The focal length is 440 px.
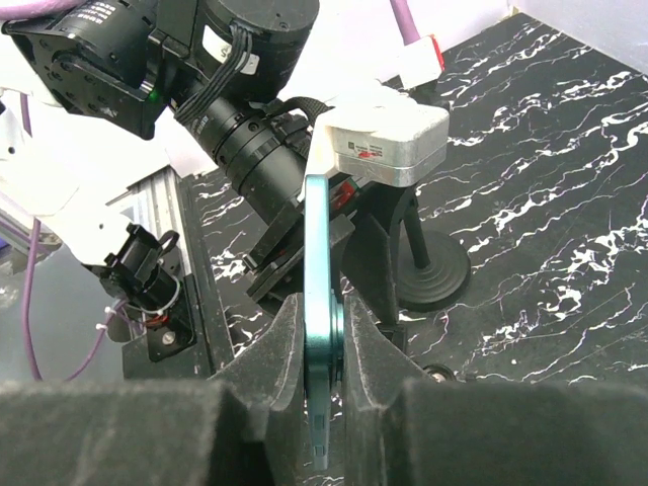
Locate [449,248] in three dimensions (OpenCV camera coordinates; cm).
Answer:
(15.7, 0.7, 54.6)

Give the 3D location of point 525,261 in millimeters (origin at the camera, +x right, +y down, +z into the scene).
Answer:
(240, 22, 514)

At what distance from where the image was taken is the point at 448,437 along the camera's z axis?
3.3cm

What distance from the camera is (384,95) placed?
0.653ft

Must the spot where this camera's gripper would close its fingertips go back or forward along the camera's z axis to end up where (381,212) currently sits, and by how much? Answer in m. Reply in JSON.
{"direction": "forward", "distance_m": 0.116}

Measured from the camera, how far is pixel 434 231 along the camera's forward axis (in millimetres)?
567

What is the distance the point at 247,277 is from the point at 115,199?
409 millimetres

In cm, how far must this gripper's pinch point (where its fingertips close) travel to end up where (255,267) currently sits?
13.9

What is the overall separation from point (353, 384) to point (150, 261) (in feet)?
1.801

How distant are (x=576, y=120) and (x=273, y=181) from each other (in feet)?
1.817

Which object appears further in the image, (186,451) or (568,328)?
(568,328)

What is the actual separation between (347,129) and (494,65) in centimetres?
68.6

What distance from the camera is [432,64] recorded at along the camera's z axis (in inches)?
8.00

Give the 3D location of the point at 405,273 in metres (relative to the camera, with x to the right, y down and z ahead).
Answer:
(0.101, 0.038, 0.539)

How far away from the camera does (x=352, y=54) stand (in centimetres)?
83.1

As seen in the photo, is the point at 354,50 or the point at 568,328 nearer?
the point at 568,328

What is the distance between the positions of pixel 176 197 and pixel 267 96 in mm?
620

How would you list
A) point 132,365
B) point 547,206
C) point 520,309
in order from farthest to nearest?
point 132,365 > point 547,206 > point 520,309

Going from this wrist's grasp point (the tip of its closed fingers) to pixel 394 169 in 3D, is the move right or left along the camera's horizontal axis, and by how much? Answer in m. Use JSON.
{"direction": "right", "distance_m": 0.029}

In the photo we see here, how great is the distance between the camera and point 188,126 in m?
0.271

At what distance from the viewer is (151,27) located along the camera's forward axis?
0.257 m

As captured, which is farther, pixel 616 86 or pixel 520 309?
pixel 616 86

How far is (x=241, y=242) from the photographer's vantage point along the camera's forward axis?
689 mm

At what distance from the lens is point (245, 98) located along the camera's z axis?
0.243 metres

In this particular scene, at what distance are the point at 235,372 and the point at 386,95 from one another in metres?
0.155

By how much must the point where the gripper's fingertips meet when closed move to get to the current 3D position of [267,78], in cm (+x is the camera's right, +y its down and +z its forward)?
(-3.0, -10.7, 8.1)

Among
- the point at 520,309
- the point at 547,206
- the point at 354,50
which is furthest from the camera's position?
the point at 354,50
